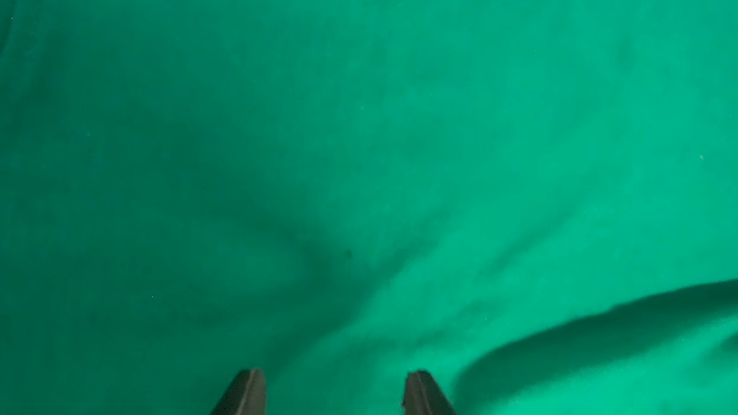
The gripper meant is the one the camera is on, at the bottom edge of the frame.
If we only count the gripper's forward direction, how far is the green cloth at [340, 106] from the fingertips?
0.043 m
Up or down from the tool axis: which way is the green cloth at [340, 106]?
up
